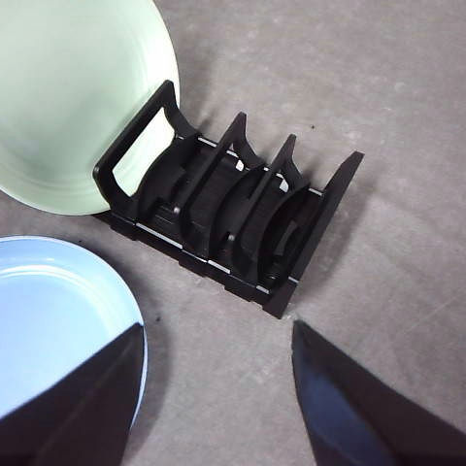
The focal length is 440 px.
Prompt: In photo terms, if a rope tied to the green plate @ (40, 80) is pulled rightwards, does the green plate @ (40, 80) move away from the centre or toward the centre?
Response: Toward the centre.

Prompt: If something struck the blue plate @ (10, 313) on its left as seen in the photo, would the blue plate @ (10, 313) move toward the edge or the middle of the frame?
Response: The middle.

